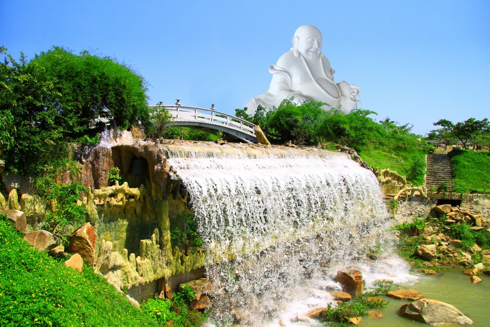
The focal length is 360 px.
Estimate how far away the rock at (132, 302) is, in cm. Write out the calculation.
Endpoints: (126, 295), (140, 308)
Actual span ≈ 40.4 cm
Span in the image = sqrt((140 - 126)^2 + (308 - 295)^2) = 19 px
Distance = focal length * actual span / span in the image = 360 * 40.4 / 19 = 765.5 cm
